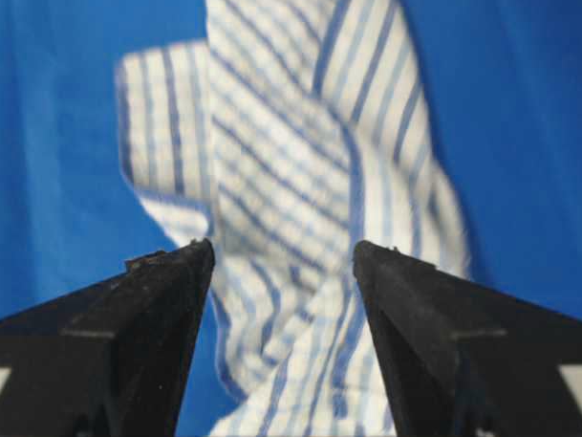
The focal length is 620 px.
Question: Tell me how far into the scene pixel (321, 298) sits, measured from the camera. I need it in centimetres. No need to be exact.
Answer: 30 centimetres

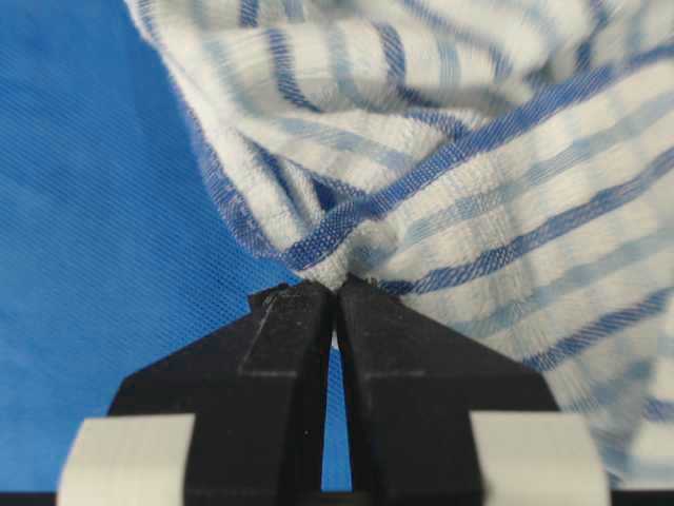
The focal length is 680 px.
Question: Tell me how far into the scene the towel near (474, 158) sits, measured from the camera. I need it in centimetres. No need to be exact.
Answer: 15 centimetres

